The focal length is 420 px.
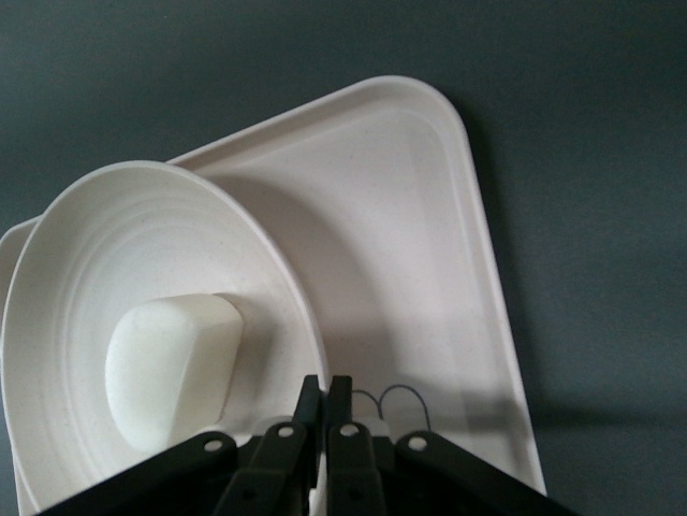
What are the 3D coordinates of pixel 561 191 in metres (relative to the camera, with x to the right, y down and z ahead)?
(0.078, -0.025, 0.150)

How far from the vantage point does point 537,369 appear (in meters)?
0.152

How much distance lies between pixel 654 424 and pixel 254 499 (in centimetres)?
13.4

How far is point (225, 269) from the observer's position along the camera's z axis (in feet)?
0.594

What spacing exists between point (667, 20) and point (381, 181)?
0.109 metres

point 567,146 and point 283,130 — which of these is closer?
point 567,146

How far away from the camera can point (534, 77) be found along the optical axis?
15.3cm

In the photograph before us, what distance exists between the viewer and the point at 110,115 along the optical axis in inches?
9.43

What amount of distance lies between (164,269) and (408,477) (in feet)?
0.469

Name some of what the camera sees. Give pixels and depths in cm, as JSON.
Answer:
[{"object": "plate", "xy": [118, 247], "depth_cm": 19.7}, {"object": "tray", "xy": [418, 258], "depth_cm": 16.6}, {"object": "bun", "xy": [172, 366], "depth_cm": 15.1}]

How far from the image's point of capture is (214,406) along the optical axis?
16.8cm

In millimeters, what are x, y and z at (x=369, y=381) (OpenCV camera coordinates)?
(10, 51, 174)

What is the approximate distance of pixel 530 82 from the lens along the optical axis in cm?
15.4

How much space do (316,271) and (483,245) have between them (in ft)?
0.234

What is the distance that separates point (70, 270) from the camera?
0.201 metres

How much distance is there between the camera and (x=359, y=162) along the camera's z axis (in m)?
0.177

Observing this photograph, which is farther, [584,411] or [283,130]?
[283,130]
